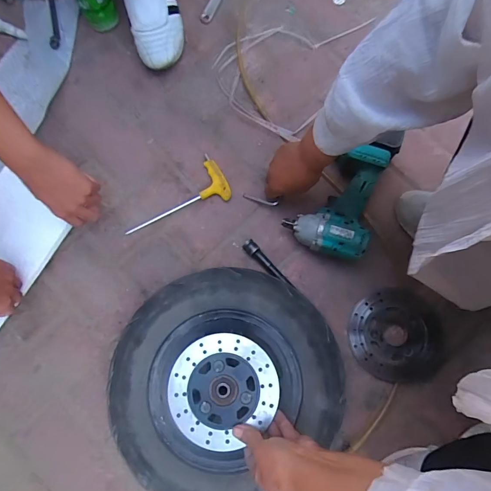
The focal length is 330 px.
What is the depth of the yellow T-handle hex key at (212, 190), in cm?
60.4
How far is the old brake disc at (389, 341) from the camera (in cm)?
55.2
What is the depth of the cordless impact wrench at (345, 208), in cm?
57.4
